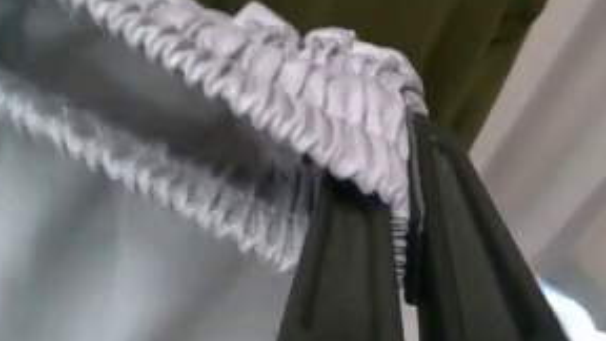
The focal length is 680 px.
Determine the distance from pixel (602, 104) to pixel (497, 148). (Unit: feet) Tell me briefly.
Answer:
Straight line: 0.7 feet.
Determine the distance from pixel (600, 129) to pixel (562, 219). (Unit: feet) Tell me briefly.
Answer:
Straight line: 0.7 feet.
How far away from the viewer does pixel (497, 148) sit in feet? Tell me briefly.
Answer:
I'd say 4.2 feet.
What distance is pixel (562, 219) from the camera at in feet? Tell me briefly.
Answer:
The camera is 4.2 feet from pixel (562, 219).
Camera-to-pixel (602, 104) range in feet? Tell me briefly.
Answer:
The depth is 3.6 feet.
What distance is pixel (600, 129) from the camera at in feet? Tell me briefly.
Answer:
About 3.7 feet.
